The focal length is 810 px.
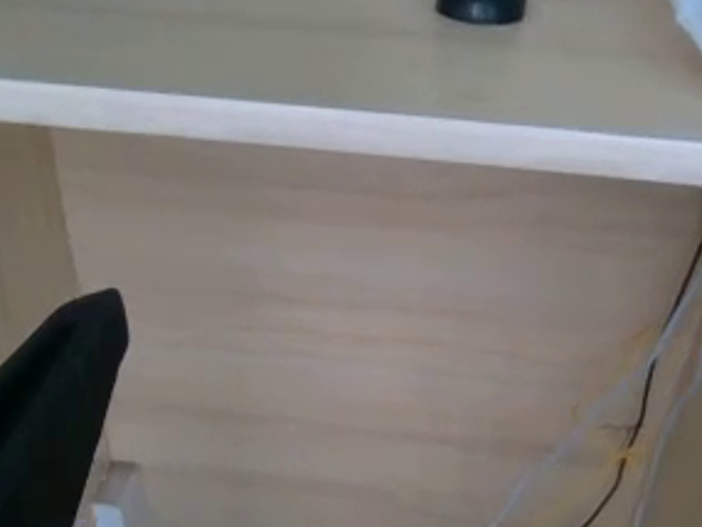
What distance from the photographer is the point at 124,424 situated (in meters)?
1.027

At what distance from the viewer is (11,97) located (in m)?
0.293

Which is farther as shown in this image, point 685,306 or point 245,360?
point 245,360

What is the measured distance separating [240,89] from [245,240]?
1.861ft

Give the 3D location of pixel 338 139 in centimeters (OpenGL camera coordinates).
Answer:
(-0.5, 4.3, -28.7)

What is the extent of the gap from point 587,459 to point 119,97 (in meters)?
0.808

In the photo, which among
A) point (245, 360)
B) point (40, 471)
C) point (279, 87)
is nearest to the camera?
point (40, 471)

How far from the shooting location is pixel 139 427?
40.18 inches

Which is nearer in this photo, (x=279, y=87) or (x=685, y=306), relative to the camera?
(x=279, y=87)

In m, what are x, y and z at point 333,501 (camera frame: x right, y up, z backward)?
(-0.027, -0.321, -1.054)

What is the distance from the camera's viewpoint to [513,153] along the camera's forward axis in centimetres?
28.8

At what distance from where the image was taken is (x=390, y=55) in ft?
1.166

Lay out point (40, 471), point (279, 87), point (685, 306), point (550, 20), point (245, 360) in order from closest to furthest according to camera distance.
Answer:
1. point (40, 471)
2. point (279, 87)
3. point (550, 20)
4. point (685, 306)
5. point (245, 360)

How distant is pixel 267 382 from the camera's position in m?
0.958

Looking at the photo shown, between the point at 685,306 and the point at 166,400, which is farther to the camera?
the point at 166,400

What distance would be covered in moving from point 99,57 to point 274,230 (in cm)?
52.4

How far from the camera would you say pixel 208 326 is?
3.025 ft

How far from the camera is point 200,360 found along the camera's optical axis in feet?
3.125

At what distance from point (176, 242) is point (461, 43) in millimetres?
548

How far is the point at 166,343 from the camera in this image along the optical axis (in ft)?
3.098

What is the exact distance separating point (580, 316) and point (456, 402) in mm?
182

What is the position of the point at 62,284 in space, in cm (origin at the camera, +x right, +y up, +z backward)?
(-30.9, -2.4, -86.3)

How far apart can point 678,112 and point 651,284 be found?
554 millimetres
